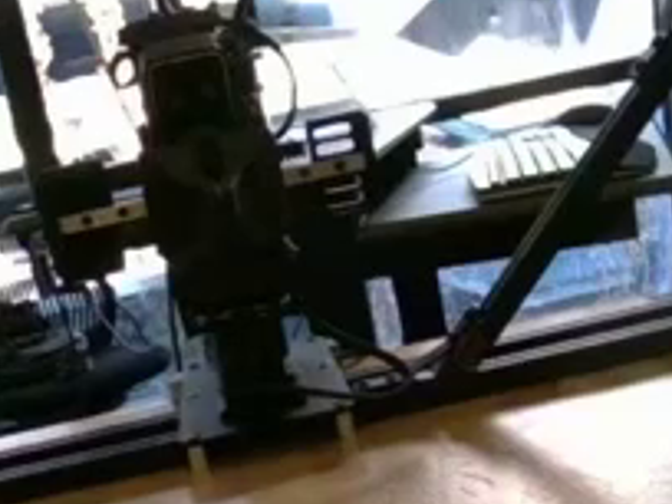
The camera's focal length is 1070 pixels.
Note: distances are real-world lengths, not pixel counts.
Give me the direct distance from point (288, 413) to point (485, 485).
17.9 centimetres
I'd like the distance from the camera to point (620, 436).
67.8 centimetres
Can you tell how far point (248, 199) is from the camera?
58.1 centimetres
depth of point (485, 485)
63.8 centimetres
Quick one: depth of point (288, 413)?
76.3 centimetres
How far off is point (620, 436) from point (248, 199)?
28.8 centimetres
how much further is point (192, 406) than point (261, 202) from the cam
21.2 centimetres
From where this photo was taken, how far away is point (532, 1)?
330.2 centimetres
